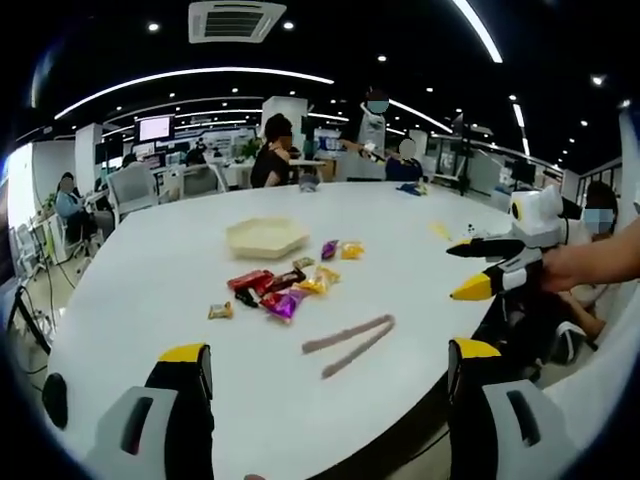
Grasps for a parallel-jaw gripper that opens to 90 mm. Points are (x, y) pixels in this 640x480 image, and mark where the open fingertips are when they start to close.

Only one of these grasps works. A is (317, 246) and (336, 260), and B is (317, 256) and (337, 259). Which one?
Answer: A

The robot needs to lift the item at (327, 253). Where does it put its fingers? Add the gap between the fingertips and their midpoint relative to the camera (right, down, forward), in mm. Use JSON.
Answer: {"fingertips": [[318, 249], [340, 252]], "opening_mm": 50, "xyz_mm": [8, 13, 489]}

